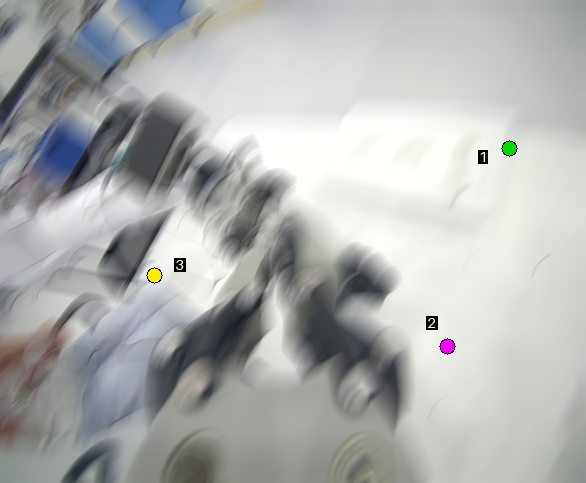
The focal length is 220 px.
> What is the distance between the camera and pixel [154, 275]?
0.659m
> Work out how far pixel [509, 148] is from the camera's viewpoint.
0.359m
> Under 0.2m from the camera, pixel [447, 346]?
nope
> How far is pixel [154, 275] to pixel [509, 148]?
0.904m
